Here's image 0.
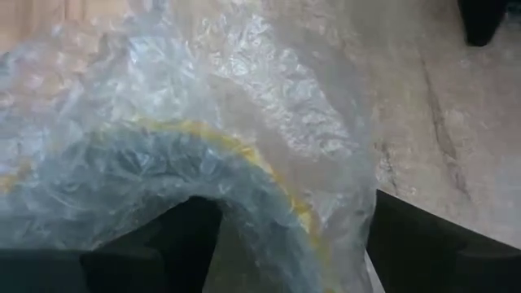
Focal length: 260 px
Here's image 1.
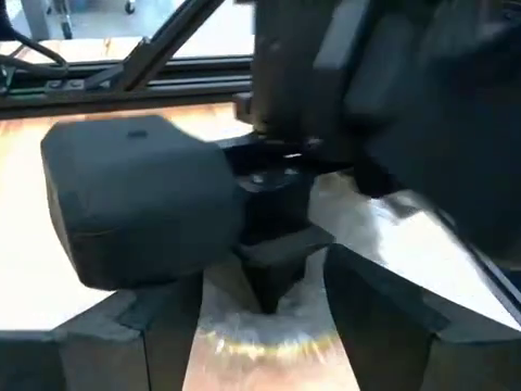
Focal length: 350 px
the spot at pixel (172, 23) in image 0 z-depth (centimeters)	16.9
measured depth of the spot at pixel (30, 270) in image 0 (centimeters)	3.5
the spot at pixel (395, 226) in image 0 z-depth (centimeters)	7.7
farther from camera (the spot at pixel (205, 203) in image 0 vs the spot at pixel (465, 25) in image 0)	spot at pixel (465, 25) in image 0
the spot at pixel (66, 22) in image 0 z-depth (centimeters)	17.8
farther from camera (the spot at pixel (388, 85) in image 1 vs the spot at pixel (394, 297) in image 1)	spot at pixel (388, 85) in image 1
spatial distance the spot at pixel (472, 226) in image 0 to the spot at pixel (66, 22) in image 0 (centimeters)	30.1
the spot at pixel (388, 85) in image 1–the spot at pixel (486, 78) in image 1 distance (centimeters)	2.4
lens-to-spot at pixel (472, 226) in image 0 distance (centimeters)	17.1
